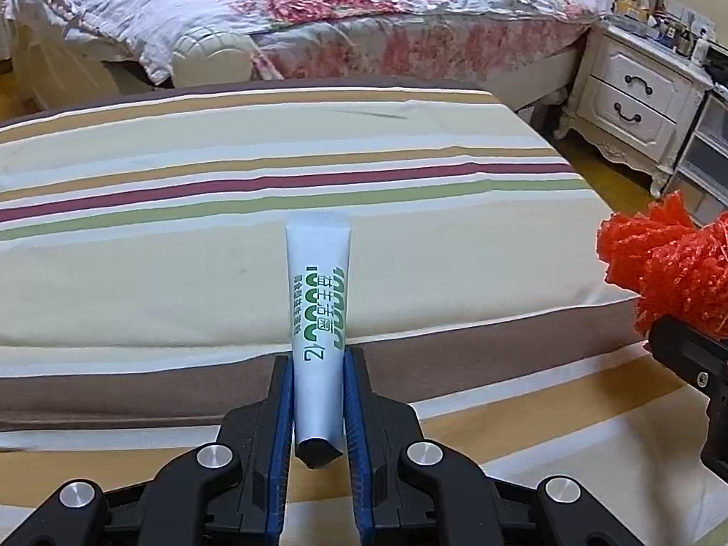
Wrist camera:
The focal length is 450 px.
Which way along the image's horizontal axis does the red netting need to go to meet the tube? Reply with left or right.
left
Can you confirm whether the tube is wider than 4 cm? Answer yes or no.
no
